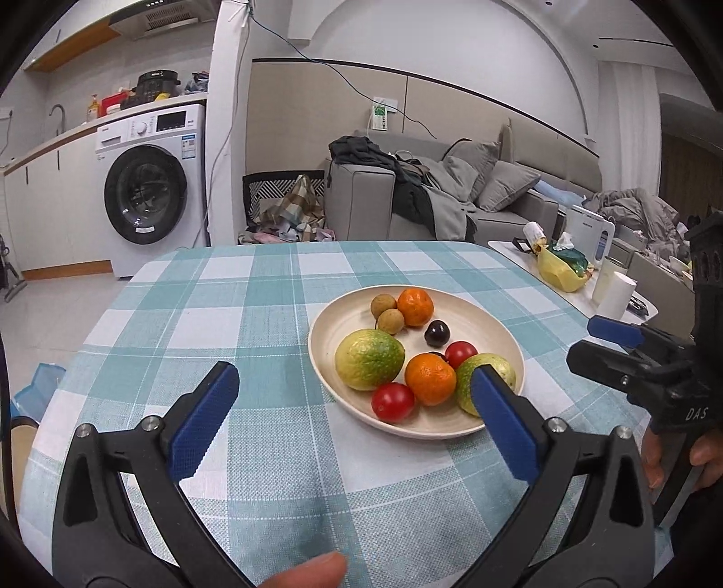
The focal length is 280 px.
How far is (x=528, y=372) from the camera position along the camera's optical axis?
23.4 centimetres

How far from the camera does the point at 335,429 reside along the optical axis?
0.180 metres

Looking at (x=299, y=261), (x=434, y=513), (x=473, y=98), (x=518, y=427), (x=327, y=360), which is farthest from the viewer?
(x=473, y=98)

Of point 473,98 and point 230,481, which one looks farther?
point 473,98

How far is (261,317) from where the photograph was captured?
0.292 metres

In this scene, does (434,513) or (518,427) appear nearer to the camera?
(518,427)

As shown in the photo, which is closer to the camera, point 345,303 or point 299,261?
point 345,303

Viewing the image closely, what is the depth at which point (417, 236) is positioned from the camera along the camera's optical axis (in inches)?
48.02

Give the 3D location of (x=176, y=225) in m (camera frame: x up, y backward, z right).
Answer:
(0.276, -1.107, -0.842)

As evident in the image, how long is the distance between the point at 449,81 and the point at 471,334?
6.930ft

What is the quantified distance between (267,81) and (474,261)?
1.687 metres

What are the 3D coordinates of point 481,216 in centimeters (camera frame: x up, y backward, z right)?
(35.0, -132.1, 66.9)

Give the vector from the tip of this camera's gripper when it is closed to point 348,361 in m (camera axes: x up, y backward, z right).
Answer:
(-0.020, -0.060, -0.004)

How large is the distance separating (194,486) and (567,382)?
13.53 inches

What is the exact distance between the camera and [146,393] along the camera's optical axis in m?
0.174

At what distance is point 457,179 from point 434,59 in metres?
1.080

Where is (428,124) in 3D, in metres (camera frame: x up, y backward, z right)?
(1.139, -1.709, 0.532)

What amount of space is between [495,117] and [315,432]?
2469mm

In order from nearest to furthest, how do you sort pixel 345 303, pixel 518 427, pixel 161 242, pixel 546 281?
pixel 518 427
pixel 345 303
pixel 546 281
pixel 161 242

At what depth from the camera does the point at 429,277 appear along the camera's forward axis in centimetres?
41.0

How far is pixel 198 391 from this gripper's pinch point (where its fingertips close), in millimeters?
73

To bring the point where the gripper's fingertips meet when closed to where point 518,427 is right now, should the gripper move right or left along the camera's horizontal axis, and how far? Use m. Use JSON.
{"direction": "right", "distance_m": 0.052}

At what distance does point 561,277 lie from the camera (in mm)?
589

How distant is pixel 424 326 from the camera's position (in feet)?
0.961

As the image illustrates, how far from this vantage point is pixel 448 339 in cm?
25.8

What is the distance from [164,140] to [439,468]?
55.25 inches

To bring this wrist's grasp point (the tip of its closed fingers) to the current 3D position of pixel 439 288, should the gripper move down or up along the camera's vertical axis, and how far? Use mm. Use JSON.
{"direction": "up", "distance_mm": 27}
